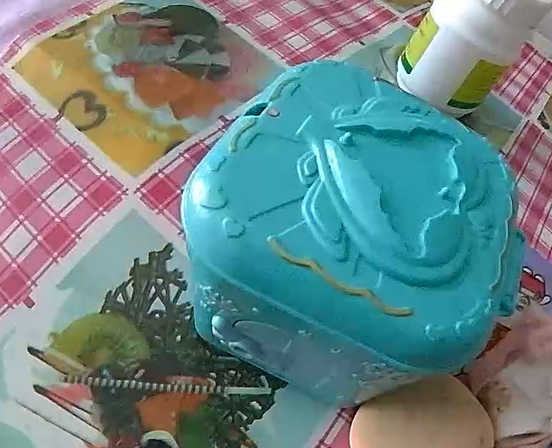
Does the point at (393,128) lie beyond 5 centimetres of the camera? Yep.
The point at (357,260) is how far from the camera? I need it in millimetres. 93 millimetres.
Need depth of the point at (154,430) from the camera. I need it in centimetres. 14.1 centimetres.
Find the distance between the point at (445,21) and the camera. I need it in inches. 8.6 inches.
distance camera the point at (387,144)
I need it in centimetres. 11.1 centimetres.
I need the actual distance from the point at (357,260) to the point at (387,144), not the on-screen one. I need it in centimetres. 3.5 centimetres.
